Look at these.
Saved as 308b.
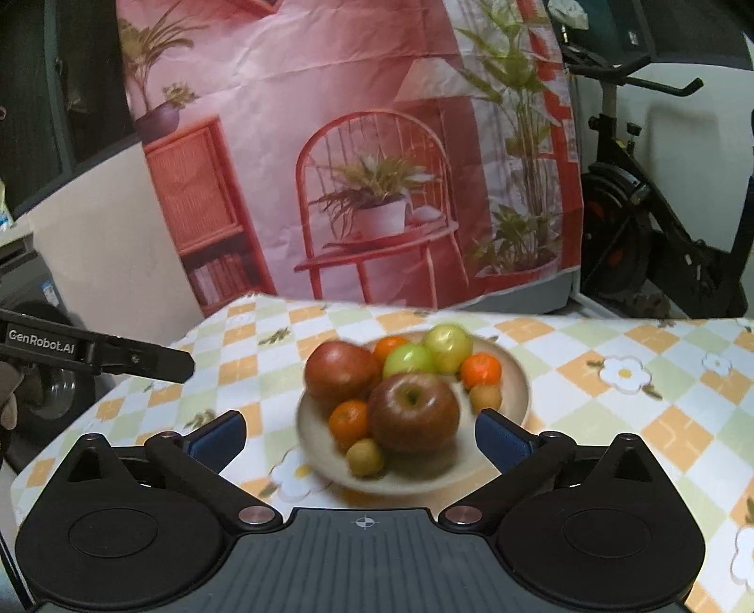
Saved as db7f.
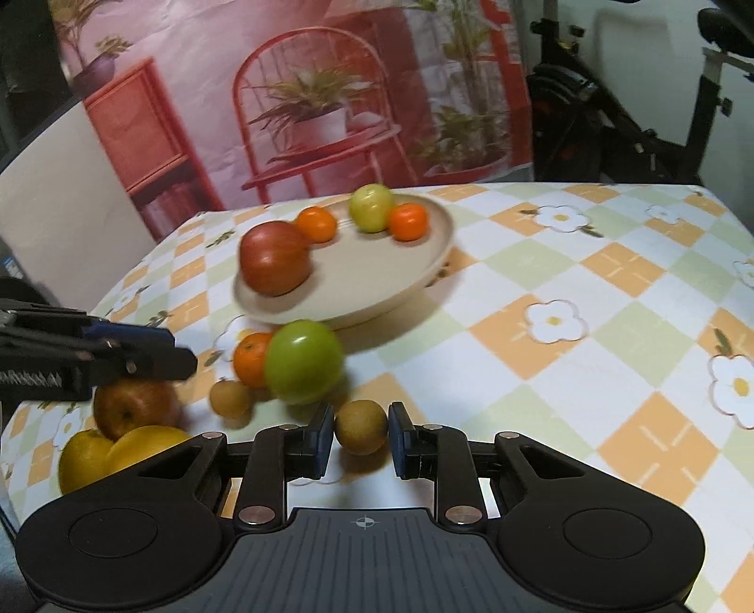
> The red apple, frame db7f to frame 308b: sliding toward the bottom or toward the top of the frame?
toward the bottom
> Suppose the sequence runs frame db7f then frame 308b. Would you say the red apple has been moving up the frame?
no
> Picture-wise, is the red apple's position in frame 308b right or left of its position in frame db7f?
right
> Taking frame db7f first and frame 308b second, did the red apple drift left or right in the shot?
right
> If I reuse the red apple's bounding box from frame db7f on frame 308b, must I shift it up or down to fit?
down
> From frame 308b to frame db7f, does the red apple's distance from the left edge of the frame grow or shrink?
shrink
